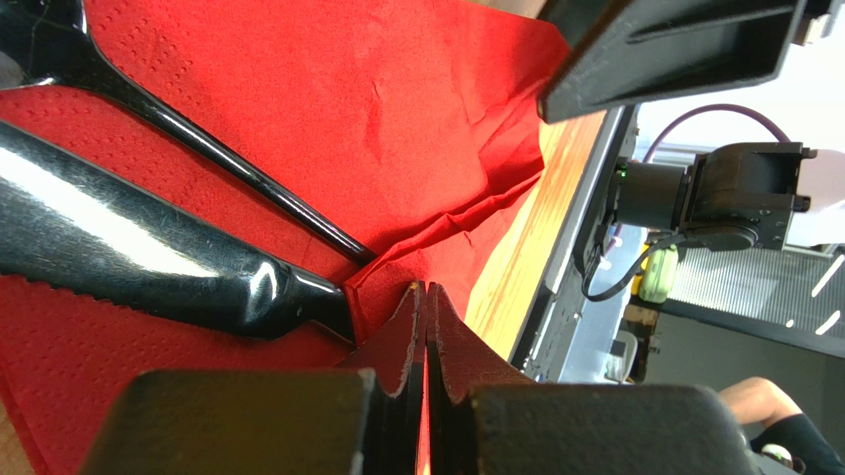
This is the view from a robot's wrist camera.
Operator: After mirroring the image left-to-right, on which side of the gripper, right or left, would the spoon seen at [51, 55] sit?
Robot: Right
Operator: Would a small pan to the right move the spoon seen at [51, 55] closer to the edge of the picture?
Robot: Yes
